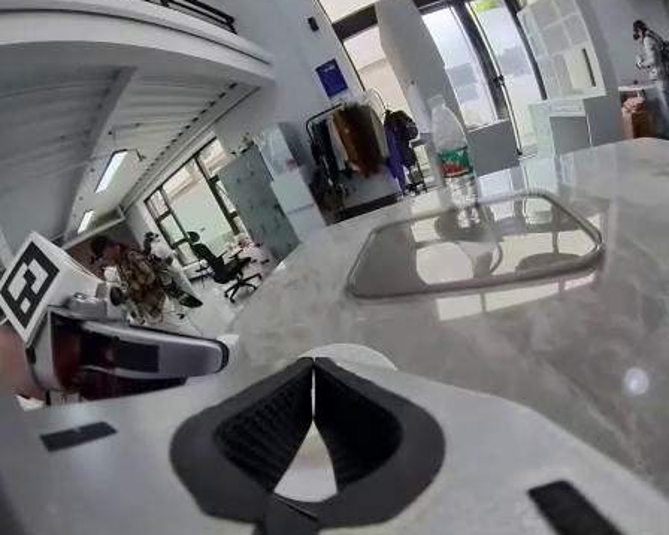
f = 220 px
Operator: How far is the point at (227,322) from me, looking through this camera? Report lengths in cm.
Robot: 254.0
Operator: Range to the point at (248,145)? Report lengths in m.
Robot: 2.682
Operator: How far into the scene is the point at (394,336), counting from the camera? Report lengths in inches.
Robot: 9.5
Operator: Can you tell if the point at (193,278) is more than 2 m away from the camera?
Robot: Yes.
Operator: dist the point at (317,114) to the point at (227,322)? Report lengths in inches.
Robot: 116.6
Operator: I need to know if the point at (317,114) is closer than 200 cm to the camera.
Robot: No.
